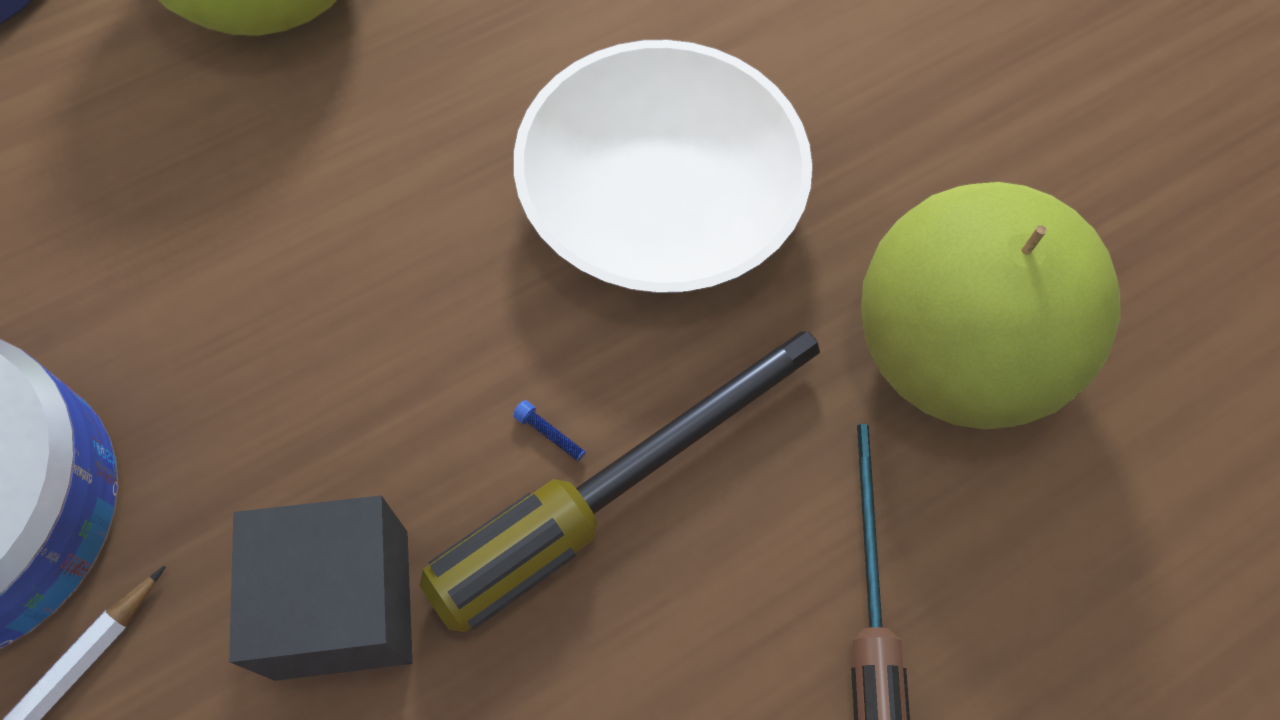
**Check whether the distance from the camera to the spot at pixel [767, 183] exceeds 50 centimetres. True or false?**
False.

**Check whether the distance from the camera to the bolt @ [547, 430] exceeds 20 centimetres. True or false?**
True.

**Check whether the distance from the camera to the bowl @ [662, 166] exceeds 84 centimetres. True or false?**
False.

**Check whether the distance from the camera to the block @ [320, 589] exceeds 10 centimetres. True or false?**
True.

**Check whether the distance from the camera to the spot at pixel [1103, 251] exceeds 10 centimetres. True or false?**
True.

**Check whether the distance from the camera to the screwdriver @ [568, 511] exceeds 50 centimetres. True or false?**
False.

